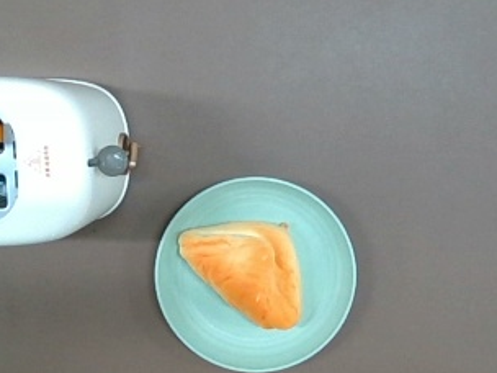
Which has fewer pixel columns between it and the image's right edge: the cream-white toaster or the triangular pastry?
Answer: The triangular pastry.
A crop window is centered on the triangular pastry. To re-center it on the cream-white toaster, which way should it slide, left or right?
Answer: Left.
